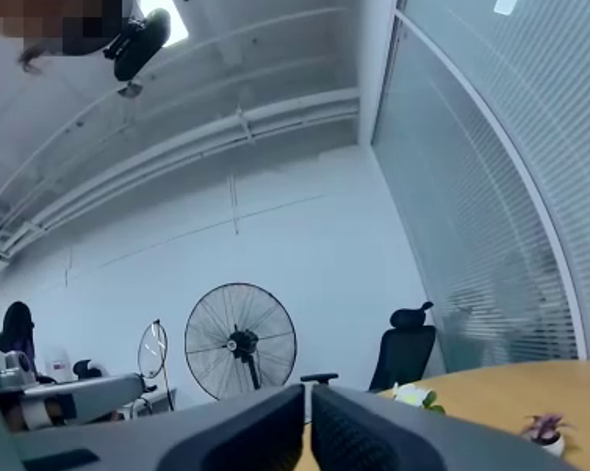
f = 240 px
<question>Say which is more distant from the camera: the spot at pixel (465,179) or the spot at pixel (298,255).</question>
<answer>the spot at pixel (298,255)</answer>
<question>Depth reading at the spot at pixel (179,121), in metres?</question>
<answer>2.44 metres</answer>
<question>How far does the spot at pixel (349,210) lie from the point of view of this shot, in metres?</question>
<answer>2.04 metres</answer>
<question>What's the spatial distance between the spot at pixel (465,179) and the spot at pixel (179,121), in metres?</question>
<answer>2.76 metres</answer>
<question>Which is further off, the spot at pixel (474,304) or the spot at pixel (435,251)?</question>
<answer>the spot at pixel (435,251)</answer>
